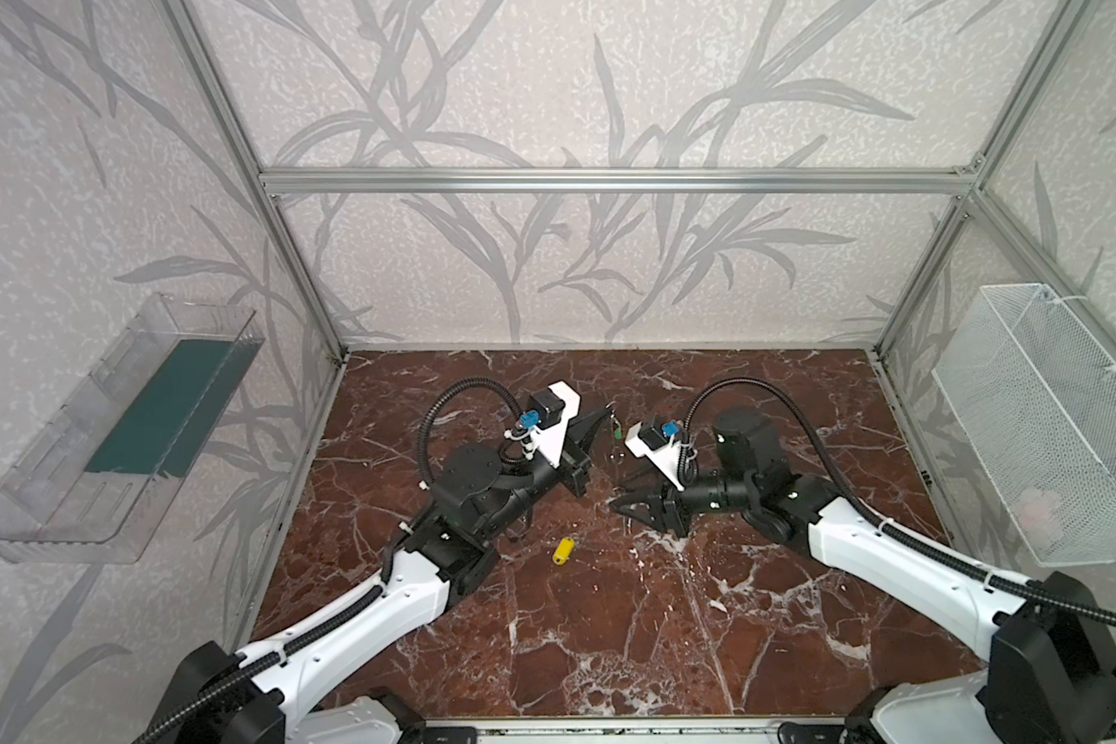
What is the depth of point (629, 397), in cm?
115.5
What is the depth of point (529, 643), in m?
0.85
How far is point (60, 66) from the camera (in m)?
0.62
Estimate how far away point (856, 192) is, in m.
1.02
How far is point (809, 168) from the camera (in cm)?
97.8
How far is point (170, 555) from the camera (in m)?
0.79
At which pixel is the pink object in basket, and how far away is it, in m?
(1041, 516), 0.745 m
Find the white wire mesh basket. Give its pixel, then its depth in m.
(1074, 484), 0.782 m
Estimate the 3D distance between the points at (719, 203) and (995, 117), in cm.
43.4
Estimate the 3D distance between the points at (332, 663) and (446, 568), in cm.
13.1
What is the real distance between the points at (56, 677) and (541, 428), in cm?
59.3
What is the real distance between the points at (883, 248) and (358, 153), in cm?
96.5
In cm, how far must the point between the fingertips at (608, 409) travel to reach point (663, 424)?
7.0
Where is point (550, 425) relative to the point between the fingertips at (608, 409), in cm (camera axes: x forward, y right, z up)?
-10.9, -6.4, -1.5
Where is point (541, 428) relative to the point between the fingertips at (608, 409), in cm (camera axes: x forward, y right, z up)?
-11.0, -7.2, -1.7
